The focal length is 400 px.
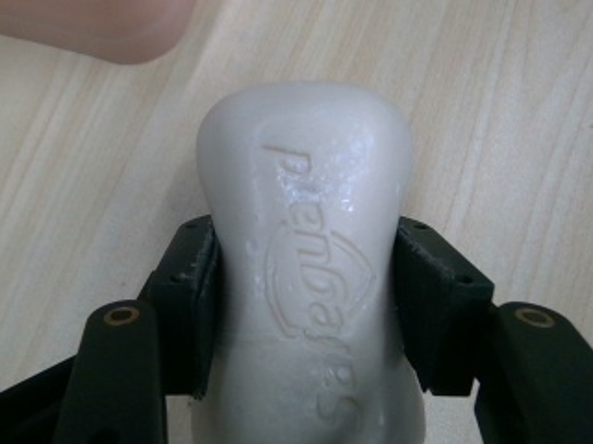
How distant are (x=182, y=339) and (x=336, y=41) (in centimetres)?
11.6

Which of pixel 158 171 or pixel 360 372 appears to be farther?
pixel 158 171

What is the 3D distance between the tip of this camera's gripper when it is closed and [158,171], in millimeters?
56

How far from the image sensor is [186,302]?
0.221 ft

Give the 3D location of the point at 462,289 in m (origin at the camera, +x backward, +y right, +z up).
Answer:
(-0.069, 0.027, -0.011)

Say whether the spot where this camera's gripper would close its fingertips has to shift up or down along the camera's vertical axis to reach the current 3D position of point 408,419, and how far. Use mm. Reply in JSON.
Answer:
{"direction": "down", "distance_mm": 30}

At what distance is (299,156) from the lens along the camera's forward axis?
7.8cm

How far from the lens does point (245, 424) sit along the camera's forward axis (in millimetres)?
70

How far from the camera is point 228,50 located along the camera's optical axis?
140 mm

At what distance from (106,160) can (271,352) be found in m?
0.10

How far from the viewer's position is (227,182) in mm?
80

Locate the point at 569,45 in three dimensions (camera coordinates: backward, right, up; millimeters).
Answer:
(-145, 94, 61)

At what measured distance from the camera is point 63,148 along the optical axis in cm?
13.1

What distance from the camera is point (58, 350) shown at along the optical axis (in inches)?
4.72

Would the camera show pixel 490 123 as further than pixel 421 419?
Yes

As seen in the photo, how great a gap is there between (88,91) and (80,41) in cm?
1.6

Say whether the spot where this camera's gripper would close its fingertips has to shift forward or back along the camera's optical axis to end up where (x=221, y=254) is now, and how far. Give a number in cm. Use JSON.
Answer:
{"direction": "back", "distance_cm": 3.1}

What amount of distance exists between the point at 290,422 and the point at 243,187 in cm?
4.3

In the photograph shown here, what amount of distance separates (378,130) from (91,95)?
4.16 inches

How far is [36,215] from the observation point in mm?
127

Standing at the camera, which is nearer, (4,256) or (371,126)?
(371,126)

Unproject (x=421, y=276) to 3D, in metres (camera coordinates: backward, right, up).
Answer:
(-0.079, 0.024, -0.010)

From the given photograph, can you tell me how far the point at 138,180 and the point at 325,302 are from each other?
0.282ft

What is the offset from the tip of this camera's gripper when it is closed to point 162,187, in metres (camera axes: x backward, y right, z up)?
(-0.016, -0.046, 0.019)

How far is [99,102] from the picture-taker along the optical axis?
0.441 feet
